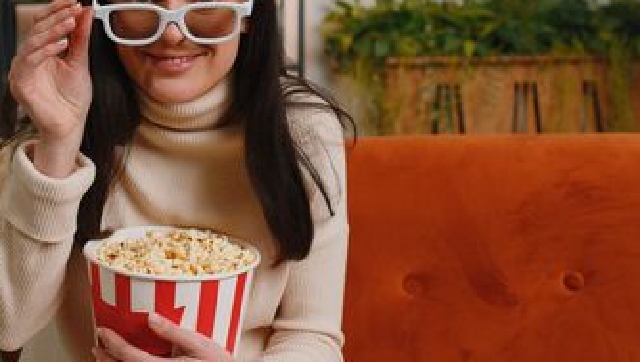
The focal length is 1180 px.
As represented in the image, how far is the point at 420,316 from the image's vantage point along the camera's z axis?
77.5 inches

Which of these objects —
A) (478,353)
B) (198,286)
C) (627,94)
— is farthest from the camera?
(627,94)

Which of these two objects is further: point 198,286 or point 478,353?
point 478,353

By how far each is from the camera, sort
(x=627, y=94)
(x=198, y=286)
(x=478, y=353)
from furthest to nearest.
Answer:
(x=627, y=94) > (x=478, y=353) > (x=198, y=286)

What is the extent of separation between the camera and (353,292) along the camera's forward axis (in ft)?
6.41

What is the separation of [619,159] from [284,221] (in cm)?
79

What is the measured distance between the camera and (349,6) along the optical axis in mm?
3905

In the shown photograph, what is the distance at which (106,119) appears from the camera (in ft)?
4.87

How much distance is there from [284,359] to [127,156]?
0.34m

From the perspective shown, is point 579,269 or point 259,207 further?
point 579,269

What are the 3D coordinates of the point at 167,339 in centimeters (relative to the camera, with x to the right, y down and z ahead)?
(-16, 17, 122)

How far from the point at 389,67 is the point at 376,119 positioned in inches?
6.8

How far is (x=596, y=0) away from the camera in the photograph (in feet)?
13.7

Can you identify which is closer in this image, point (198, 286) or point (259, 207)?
point (198, 286)

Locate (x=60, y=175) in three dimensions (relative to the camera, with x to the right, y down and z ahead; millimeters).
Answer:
(-299, -6, 1341)

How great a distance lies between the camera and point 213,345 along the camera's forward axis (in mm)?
1263

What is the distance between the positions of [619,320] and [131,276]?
1.07m

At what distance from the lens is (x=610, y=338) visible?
1991mm

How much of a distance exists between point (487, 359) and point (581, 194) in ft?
1.04

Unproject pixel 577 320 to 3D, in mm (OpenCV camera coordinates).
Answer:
(420, 228, 1989)

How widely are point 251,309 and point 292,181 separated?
18 cm

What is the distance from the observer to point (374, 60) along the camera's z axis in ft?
12.4

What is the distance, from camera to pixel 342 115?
5.25 ft
